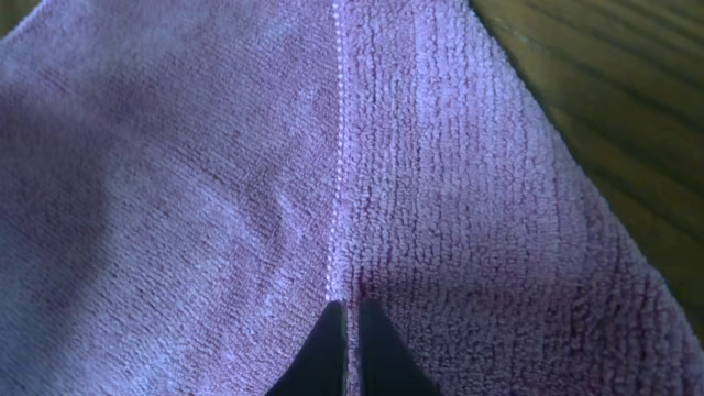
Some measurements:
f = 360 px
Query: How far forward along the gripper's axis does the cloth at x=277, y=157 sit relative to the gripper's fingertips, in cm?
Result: 4.9 cm
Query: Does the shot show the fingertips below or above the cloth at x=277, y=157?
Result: below
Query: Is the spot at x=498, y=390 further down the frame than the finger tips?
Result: yes
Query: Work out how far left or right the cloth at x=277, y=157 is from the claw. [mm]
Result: 25 mm to the left
